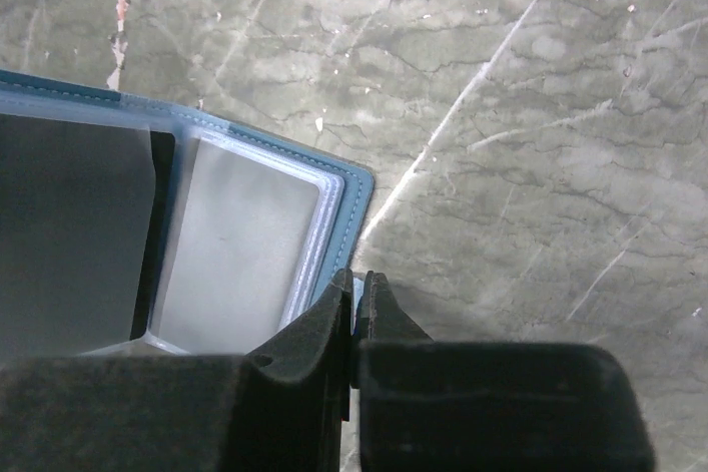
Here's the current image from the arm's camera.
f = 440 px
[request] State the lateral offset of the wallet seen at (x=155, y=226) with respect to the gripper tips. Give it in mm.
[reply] 82 millimeters left
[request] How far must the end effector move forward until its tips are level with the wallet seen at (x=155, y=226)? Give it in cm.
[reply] around 2.7 centimeters
